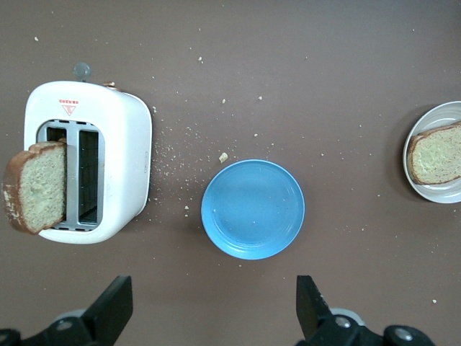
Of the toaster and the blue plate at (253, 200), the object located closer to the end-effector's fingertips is the toaster.
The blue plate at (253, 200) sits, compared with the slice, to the right in the photo.
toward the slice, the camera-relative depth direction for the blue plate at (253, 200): closer
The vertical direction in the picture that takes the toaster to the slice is down.
